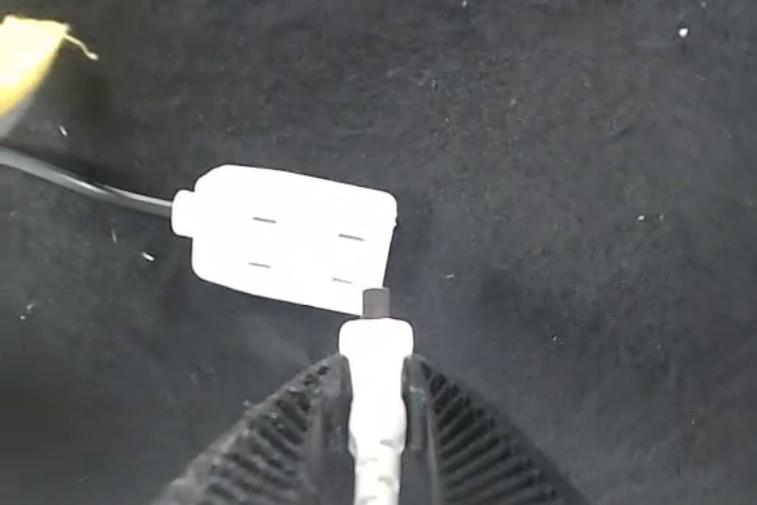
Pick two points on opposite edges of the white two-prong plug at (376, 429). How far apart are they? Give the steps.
Physical span: about 1.2 cm
Edge pixels: (348, 429), (405, 429)
Span in the image = 405 - 348 = 57 px
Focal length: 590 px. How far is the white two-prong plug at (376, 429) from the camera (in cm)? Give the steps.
Distance = focal length * physical span / span in the image = 590 * 1.2 / 57 = 12.4 cm
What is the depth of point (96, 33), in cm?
14.6
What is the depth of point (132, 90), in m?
0.151
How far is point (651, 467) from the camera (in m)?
0.188
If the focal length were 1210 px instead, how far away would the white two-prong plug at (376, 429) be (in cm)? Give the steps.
Distance = focal length * physical span / span in the image = 1210 * 1.2 / 57 = 25.5 cm
